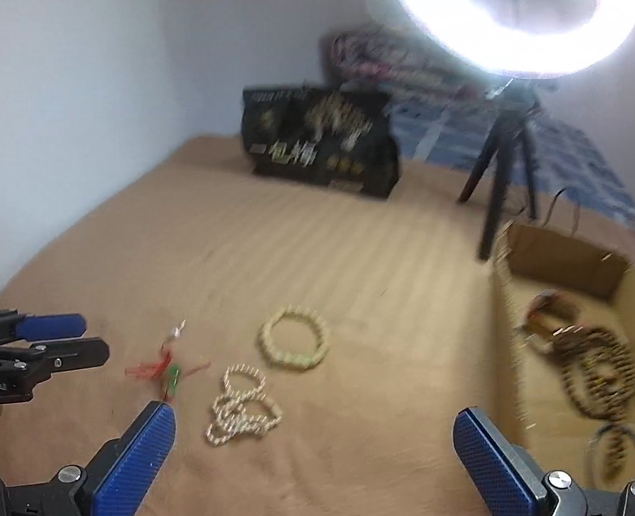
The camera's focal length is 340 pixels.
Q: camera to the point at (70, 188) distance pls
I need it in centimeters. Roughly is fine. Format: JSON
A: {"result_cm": 46}
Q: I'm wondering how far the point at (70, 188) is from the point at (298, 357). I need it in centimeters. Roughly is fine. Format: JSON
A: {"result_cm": 51}
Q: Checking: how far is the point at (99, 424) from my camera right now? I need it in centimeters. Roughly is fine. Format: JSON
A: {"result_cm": 20}
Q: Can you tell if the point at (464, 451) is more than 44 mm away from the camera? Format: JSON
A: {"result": true}
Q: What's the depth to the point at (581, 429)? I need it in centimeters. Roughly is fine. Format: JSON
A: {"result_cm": 17}
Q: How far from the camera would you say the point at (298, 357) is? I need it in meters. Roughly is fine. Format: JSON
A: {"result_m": 0.25}
